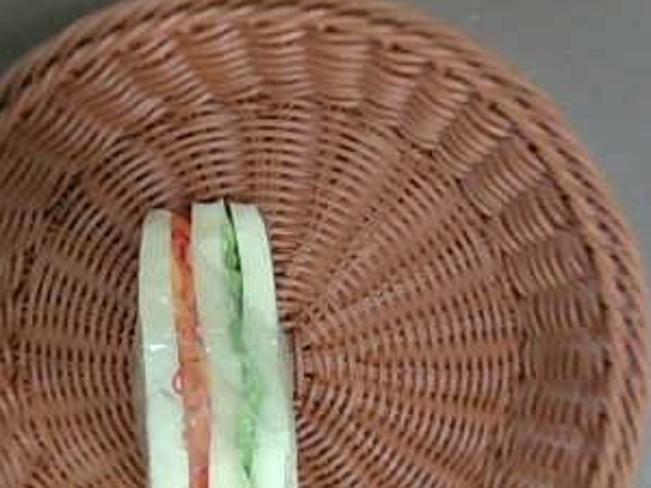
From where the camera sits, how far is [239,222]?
0.328 meters

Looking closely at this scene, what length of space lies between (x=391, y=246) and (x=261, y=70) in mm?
87

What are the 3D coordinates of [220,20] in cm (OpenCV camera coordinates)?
(-3.8, -7.8, 30.5)

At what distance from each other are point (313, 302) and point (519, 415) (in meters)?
0.101

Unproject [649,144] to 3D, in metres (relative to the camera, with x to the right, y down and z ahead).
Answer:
(0.135, -0.041, 0.365)

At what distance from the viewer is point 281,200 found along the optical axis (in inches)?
13.68

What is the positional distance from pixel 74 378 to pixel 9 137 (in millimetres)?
106

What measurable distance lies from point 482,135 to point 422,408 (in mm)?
115

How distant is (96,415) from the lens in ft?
1.165

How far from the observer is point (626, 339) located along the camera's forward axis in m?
0.315

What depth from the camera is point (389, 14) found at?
1.006 feet

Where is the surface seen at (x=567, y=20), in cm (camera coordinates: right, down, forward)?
(9.8, -9.0, 36.0)

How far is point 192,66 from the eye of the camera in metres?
0.328

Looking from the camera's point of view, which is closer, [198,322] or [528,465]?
[198,322]

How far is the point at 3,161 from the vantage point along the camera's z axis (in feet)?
1.039

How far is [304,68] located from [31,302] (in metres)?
0.149

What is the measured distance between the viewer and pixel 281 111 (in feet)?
1.142

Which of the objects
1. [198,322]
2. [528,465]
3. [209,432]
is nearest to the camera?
[209,432]

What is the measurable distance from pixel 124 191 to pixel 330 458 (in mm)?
143

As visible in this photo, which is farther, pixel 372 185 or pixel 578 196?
pixel 372 185

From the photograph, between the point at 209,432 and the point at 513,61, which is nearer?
the point at 209,432

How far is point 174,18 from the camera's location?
304 millimetres

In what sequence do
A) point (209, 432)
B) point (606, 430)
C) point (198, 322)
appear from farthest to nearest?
point (606, 430) > point (198, 322) > point (209, 432)
